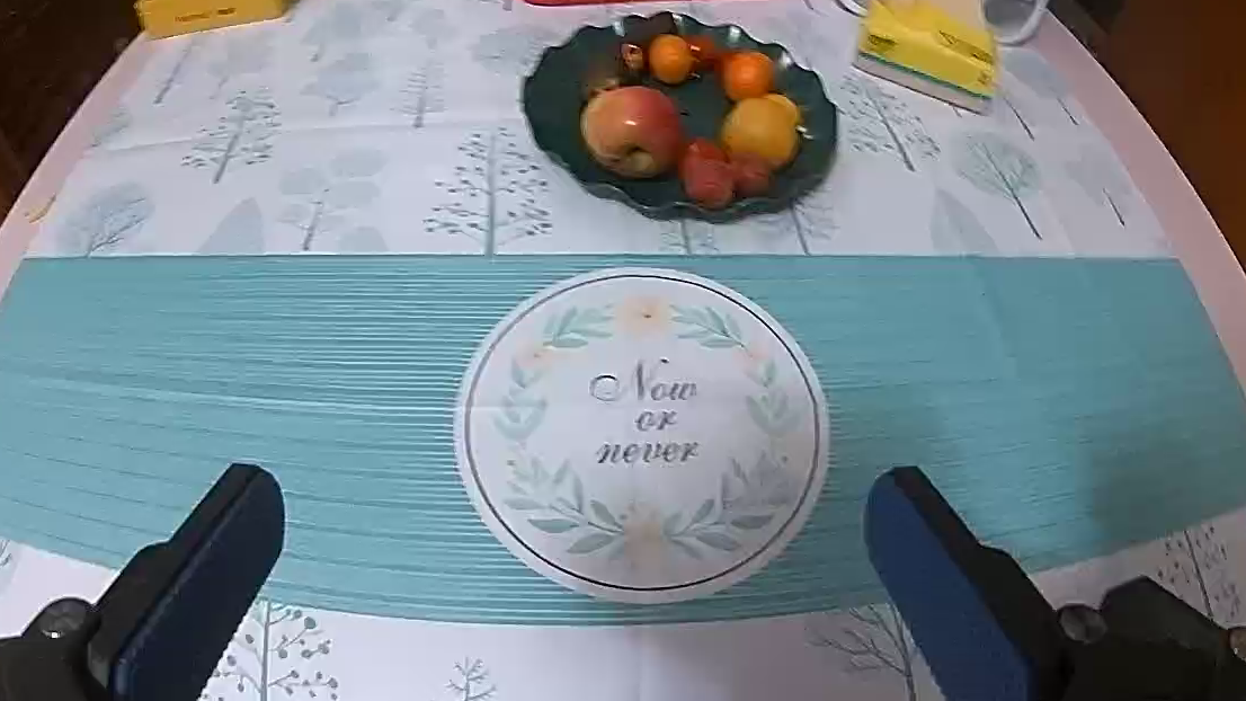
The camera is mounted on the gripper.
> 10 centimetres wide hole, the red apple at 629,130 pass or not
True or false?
True
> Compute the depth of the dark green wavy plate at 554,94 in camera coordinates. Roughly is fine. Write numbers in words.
Fifty-two centimetres
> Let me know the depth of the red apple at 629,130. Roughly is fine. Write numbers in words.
Forty-three centimetres
